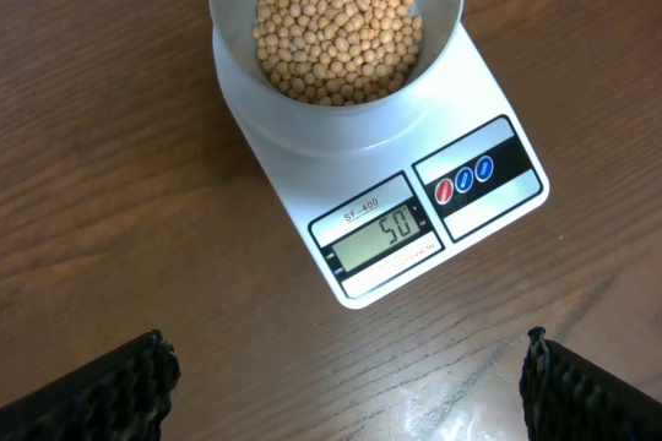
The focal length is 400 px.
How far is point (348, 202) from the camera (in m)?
0.241
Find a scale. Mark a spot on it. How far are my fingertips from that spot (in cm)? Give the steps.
Where the fingertips would meet: at (348, 361), depth: about 9.5 cm
Scale: at (405, 175), depth: about 24.3 cm
Forward = object depth - fingertip depth = 24.3 - 9.5 = 14.8 cm
Right of the fingertips: about 3.3 cm
Down from the fingertips: about -6.1 cm
Total distance = sqrt(forward^2 + right^2 + down^2) = sqrt(14.8^2 + 3.3^2 + (-6.1)^2) = 16.3 cm
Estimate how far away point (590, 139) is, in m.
0.267
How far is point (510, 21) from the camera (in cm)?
27.2
